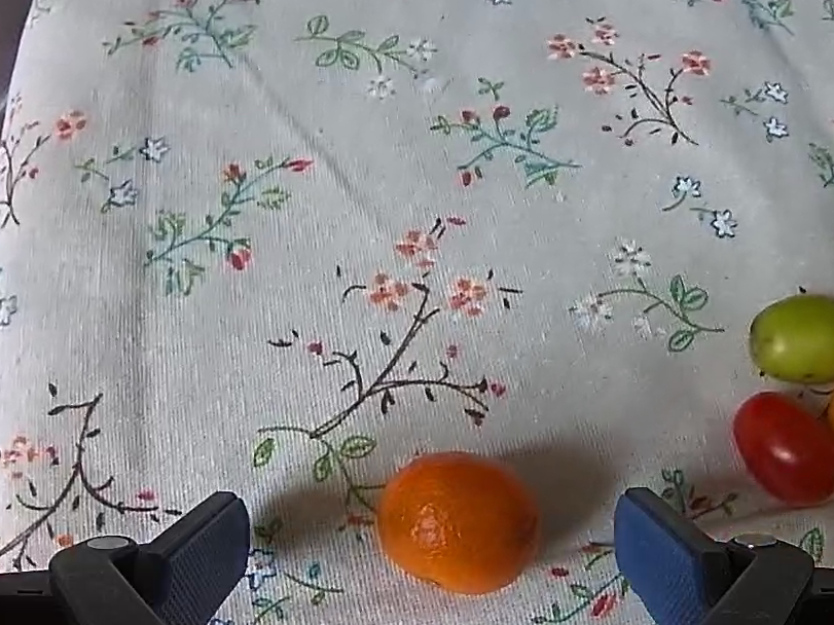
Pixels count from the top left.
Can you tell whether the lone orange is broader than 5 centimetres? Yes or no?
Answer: no
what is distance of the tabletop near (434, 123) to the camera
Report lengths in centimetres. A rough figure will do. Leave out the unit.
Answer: 23
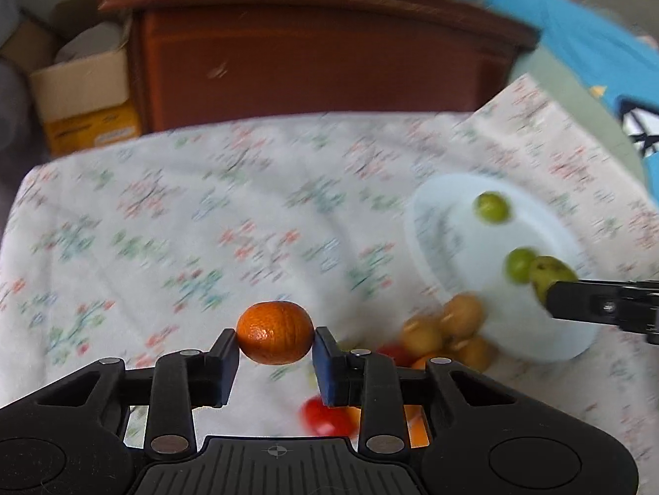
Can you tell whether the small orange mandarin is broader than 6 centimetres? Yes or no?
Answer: no
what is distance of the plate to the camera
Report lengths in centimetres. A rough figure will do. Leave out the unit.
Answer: 29
